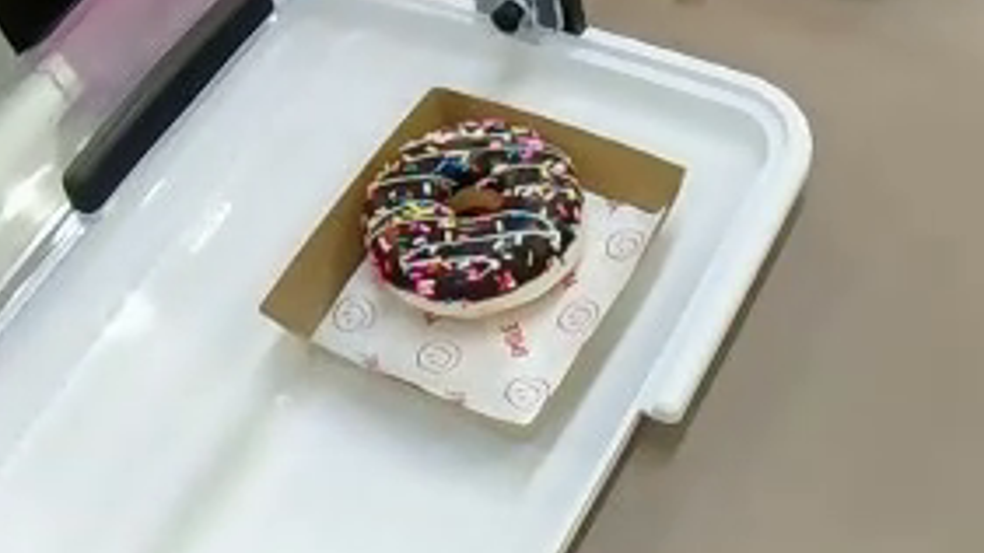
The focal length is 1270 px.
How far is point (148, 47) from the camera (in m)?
0.384
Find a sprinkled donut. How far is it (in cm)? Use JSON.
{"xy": [477, 204], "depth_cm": 52.2}
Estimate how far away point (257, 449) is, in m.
0.512
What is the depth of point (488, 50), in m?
0.605
